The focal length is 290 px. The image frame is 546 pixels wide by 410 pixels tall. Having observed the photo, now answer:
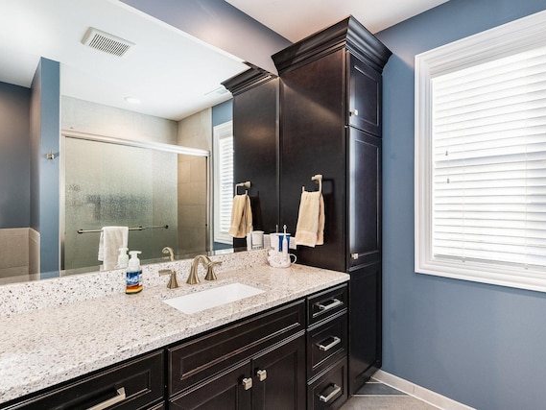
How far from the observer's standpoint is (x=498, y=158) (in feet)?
5.45

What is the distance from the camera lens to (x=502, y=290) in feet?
5.37

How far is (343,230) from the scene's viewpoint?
1.81 meters

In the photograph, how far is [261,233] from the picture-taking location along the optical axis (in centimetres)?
212

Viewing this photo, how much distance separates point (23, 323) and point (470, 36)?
2.66 metres

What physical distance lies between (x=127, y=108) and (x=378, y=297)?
2.03 metres

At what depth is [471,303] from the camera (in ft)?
5.71

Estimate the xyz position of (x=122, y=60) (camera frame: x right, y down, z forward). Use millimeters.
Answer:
(-777, -742, 1476)

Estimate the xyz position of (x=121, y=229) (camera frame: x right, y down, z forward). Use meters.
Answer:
(-0.78, 0.12, 1.47)

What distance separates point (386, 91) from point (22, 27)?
82.0 inches

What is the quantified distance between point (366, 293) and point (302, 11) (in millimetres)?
1962

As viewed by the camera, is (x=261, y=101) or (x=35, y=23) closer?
(x=35, y=23)

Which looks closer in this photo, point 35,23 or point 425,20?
point 35,23

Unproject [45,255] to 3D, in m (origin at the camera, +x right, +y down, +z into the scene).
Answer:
(-1.00, 0.22, 1.26)

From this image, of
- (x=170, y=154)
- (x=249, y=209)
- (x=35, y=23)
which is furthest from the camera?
(x=249, y=209)

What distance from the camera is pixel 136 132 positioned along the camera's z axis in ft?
5.10

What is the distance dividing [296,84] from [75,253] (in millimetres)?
1691

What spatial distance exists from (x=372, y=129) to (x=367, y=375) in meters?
1.72

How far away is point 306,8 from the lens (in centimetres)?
189

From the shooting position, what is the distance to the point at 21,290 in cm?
115

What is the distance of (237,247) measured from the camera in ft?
6.55

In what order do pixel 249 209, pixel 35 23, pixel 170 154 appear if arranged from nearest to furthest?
1. pixel 35 23
2. pixel 170 154
3. pixel 249 209

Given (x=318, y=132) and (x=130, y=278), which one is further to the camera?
(x=318, y=132)
